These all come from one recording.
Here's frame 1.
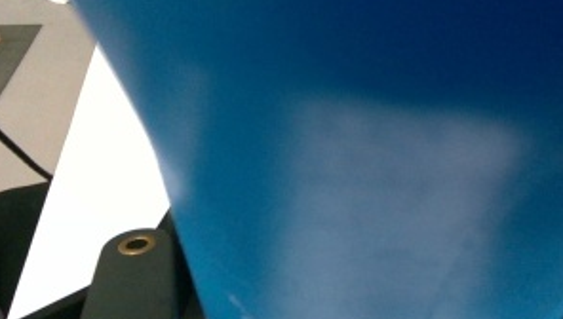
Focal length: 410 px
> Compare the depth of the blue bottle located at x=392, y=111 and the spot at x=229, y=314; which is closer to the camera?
blue bottle located at x=392, y=111
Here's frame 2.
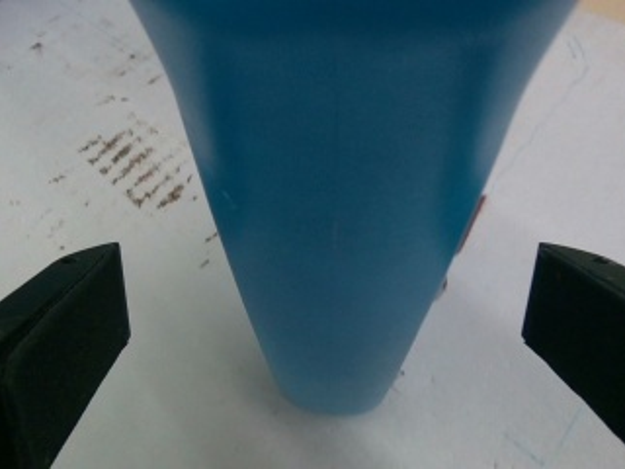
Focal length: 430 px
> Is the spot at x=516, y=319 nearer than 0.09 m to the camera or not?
Nope
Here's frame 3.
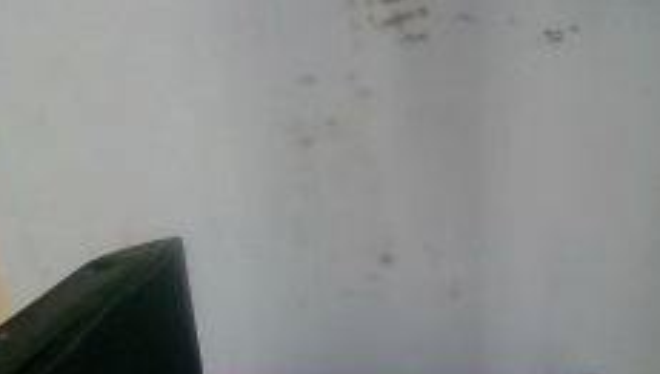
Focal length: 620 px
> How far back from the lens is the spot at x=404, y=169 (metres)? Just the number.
0.327
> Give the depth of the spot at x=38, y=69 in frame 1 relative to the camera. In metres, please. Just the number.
1.446
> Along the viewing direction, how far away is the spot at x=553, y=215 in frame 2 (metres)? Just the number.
0.197
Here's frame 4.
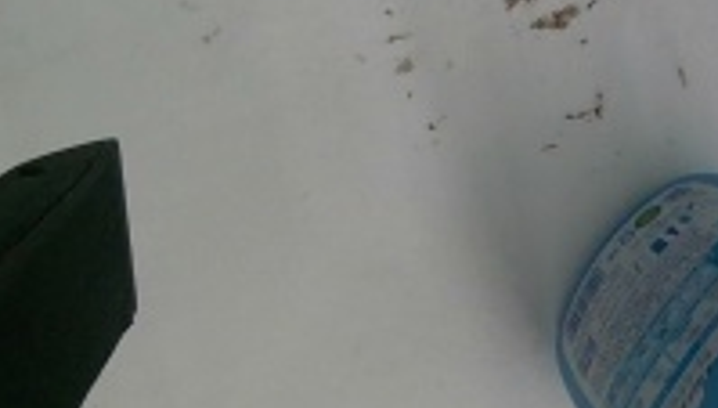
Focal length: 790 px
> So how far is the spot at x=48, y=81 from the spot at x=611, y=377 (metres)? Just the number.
0.208
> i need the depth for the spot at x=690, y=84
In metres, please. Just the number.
0.260
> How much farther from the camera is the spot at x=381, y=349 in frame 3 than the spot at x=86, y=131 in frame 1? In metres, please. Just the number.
0.061
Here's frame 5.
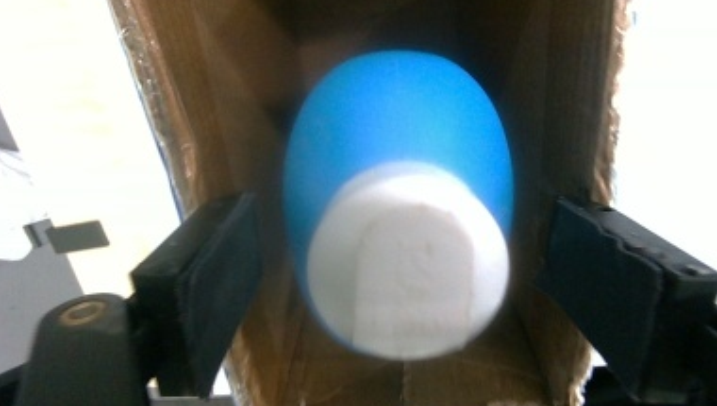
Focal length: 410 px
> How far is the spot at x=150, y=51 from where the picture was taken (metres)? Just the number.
0.084
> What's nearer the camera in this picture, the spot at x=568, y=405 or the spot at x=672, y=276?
spot at x=672, y=276
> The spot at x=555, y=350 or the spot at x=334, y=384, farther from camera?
spot at x=334, y=384
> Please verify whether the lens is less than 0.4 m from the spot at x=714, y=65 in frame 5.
Yep
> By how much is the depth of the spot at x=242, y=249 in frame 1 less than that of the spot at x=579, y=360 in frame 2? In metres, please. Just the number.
0.022
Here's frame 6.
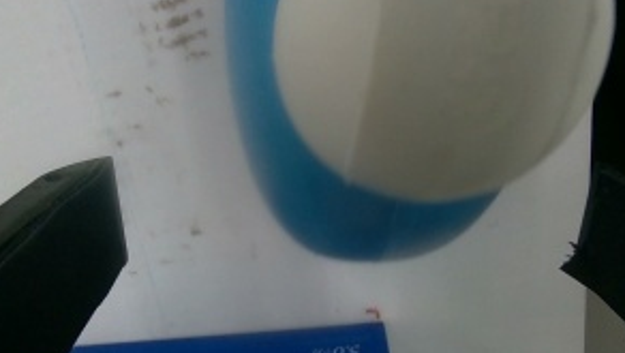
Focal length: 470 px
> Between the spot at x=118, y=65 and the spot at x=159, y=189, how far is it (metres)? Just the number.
0.083
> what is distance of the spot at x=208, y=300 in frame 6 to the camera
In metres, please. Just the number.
0.331
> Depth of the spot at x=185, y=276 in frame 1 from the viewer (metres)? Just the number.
0.081
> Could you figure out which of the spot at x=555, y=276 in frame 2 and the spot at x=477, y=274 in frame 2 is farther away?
spot at x=477, y=274 in frame 2
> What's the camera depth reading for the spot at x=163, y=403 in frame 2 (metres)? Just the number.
0.159
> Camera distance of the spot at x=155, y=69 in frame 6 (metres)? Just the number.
0.278
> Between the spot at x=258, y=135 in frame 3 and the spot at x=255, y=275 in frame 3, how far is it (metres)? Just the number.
0.081
